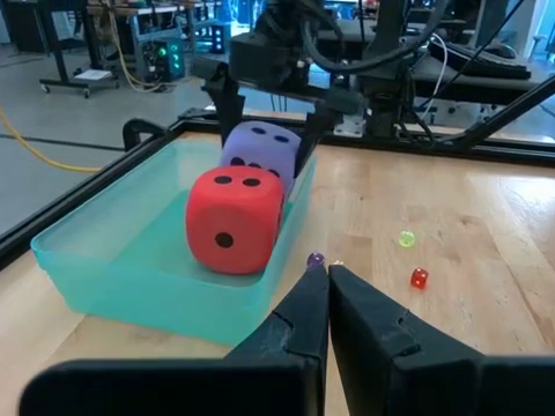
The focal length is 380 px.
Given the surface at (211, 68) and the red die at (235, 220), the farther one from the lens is the surface at (211, 68).
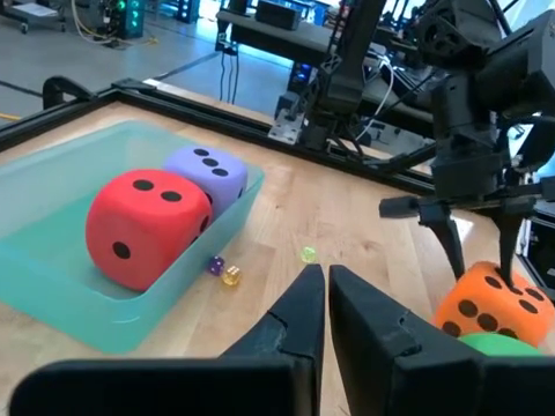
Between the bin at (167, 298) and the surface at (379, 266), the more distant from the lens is the surface at (379, 266).
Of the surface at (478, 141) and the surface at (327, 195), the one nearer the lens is the surface at (478, 141).
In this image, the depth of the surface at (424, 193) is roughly 26.4 inches.
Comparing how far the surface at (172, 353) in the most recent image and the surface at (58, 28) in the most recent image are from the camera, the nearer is the surface at (172, 353) in the most recent image.
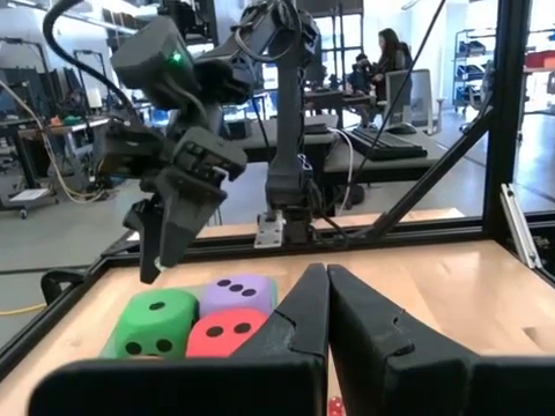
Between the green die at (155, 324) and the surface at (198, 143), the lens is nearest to the surface at (198, 143).
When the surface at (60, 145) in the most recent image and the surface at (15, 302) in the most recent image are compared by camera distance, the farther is the surface at (60, 145) in the most recent image.
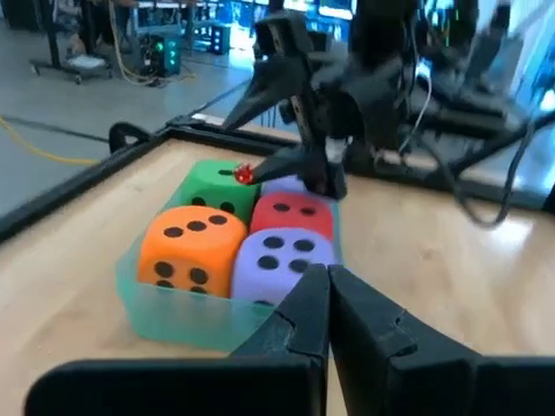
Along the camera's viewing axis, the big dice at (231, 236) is 12.8 inches out.
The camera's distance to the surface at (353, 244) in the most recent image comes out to 19.3 inches.
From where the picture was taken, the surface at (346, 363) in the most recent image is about 3.2 inches away.
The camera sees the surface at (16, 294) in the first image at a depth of 13.2 inches.
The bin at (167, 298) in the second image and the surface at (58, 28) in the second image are 195.8 inches apart.
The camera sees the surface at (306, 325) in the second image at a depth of 2.7 inches.
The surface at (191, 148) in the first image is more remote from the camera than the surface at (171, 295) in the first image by 8.3 inches.
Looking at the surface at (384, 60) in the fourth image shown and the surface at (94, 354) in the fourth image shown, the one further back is the surface at (384, 60) in the fourth image shown.
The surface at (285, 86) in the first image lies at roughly 14.1 inches from the camera.
